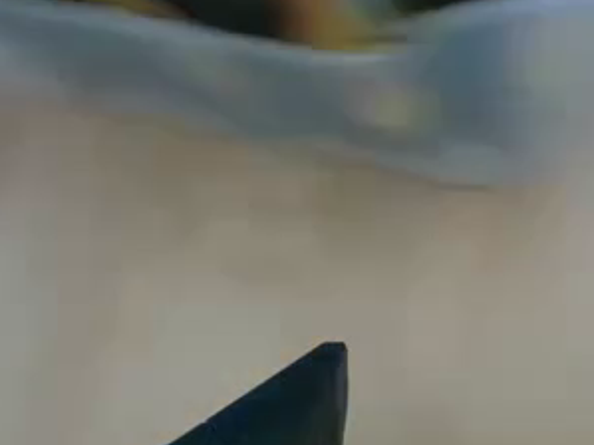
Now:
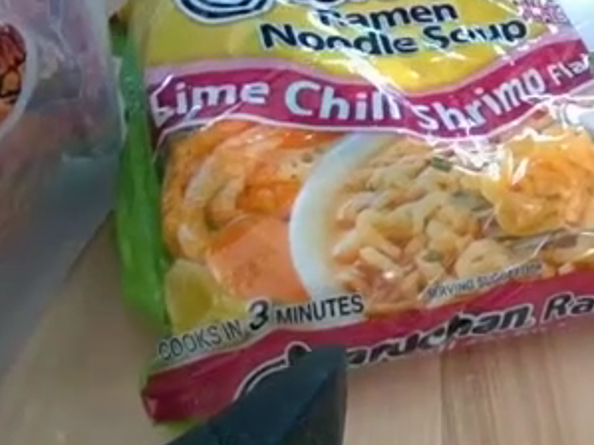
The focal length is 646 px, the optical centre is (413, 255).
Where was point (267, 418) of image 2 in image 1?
on the gripper
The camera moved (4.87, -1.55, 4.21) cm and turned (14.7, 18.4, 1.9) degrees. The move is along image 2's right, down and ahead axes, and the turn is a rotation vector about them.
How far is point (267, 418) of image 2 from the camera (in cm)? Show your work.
Match in image 1: it moves with the camera, so can't triangulate
Depth by eye ≈ 7.6 cm
